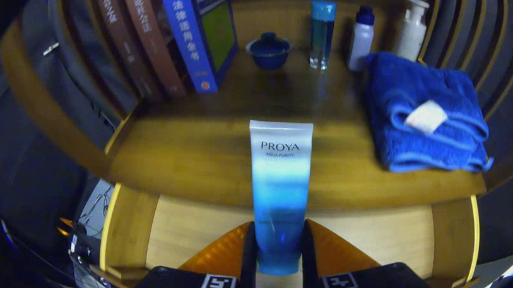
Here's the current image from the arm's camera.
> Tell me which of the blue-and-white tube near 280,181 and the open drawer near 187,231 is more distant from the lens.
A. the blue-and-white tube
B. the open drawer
B
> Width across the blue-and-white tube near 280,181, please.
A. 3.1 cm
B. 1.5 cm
A
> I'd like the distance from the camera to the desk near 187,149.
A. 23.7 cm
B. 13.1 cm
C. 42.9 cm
A
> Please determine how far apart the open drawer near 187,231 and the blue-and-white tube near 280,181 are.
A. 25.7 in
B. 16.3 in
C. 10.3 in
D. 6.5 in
C
